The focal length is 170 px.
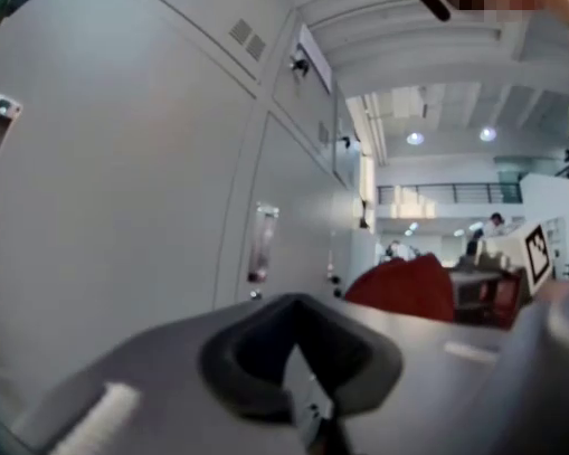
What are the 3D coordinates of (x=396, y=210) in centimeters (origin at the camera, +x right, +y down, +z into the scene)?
(411.2, -55.9, 546.6)

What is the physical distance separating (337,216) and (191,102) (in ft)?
1.510

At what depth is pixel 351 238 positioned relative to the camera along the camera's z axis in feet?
2.244

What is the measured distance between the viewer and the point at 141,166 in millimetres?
111

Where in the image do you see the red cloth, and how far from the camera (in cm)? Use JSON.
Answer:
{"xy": [409, 288], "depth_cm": 11.3}

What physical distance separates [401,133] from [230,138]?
22.797 ft

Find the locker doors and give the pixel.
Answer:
(114, 183)

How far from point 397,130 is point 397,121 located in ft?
1.635

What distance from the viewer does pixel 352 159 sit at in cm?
69.1

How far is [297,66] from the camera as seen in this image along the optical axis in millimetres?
265

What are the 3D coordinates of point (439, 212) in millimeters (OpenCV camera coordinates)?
(5366, -392, 4527)

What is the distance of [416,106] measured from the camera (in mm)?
3366

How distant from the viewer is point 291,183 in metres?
0.291

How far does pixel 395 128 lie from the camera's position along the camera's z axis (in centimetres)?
448.3

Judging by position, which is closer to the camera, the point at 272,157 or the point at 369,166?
the point at 272,157

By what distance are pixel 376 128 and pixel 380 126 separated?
149mm

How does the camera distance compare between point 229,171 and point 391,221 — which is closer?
point 229,171

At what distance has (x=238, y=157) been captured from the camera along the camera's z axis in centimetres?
19.4

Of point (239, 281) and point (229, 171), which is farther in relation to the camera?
point (239, 281)
